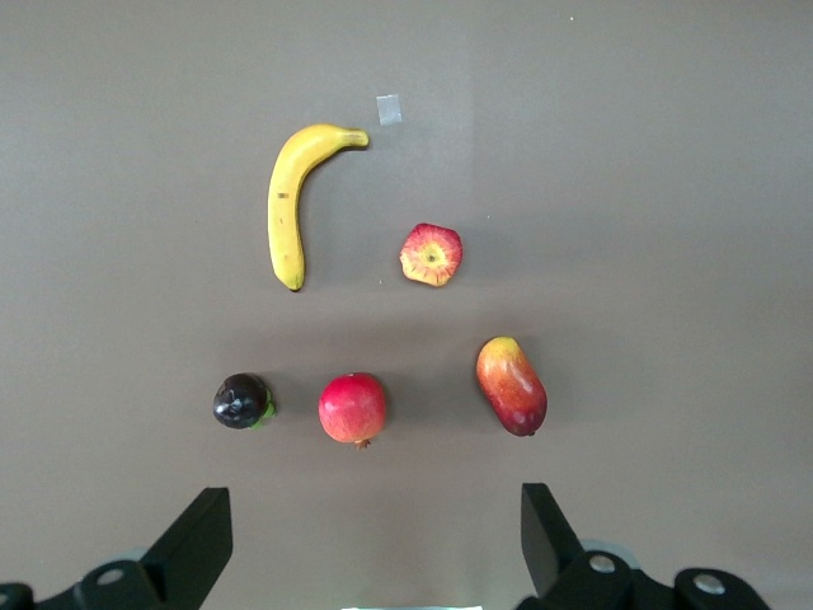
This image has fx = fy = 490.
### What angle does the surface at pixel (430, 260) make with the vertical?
85 deg

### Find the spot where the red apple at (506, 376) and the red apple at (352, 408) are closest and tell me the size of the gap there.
0.107 meters

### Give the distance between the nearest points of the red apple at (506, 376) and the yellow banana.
0.213 meters

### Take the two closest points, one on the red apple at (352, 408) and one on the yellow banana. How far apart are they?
0.108 meters

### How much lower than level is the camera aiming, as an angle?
79 deg

